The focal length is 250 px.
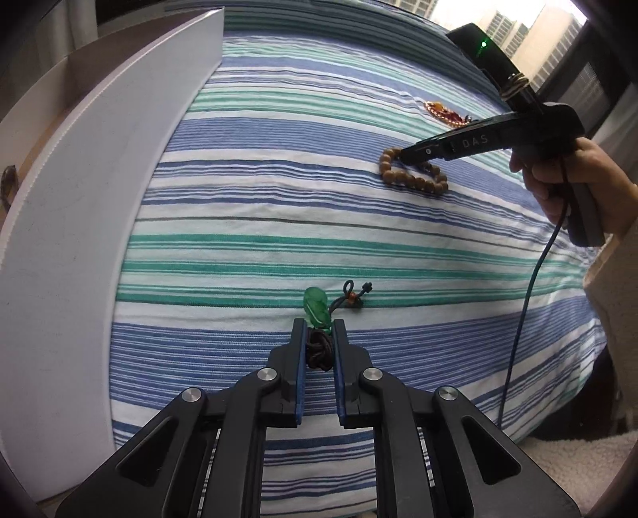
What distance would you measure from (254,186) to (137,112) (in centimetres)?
18.4

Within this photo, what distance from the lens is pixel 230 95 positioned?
8.77 inches

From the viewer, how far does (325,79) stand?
0.28 meters

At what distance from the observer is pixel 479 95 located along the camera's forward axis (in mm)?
467

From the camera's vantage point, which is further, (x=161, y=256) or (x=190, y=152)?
(x=190, y=152)

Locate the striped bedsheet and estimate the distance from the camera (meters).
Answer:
(278, 199), 0.177 meters

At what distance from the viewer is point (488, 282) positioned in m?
0.19

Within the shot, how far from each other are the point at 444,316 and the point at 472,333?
34 mm

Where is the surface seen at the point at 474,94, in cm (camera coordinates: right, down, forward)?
(44.0, -47.3, 45.6)

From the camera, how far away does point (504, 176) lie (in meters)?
0.29

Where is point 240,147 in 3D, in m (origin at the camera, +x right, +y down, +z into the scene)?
(-0.067, -0.101, 0.190)

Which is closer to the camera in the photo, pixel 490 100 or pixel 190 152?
pixel 190 152

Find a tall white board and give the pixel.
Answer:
[80,199]

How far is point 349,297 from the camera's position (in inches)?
6.10

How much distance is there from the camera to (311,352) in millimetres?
112

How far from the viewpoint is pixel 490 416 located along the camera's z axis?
13.9cm

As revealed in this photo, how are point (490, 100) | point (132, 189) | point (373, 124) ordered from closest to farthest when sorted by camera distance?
point (132, 189), point (373, 124), point (490, 100)

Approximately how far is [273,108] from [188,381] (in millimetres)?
261

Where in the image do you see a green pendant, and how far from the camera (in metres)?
(316,309), 0.134 metres

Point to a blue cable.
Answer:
(526, 301)

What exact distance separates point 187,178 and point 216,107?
0.358 ft
